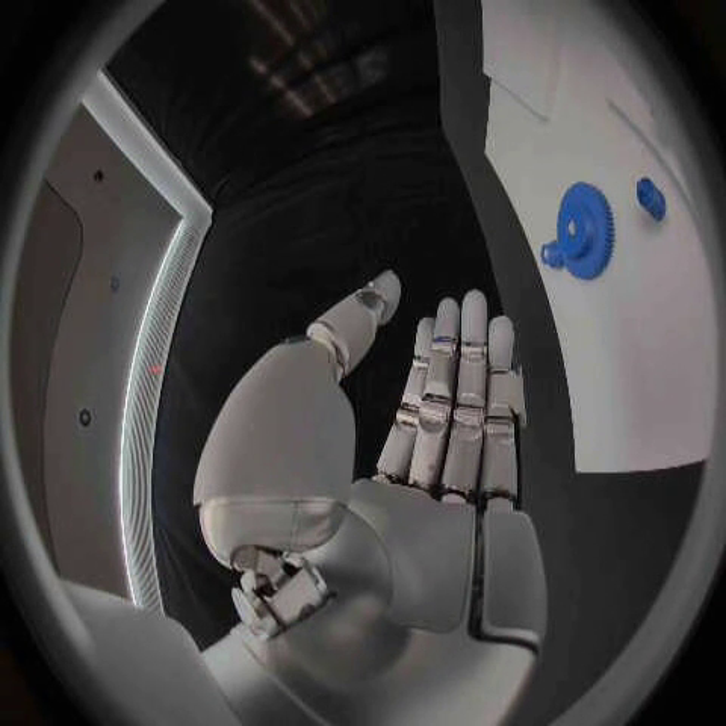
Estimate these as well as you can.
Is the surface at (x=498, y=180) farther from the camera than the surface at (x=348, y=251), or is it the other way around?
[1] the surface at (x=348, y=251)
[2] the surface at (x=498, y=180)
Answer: [1] the surface at (x=348, y=251)
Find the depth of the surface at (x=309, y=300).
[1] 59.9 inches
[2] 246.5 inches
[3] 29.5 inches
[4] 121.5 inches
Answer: [3] 29.5 inches
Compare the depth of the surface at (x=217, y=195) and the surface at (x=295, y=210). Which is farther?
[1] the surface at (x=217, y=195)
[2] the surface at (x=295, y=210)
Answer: [1] the surface at (x=217, y=195)
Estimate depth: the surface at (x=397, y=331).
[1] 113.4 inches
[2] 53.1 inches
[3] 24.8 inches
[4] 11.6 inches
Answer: [3] 24.8 inches
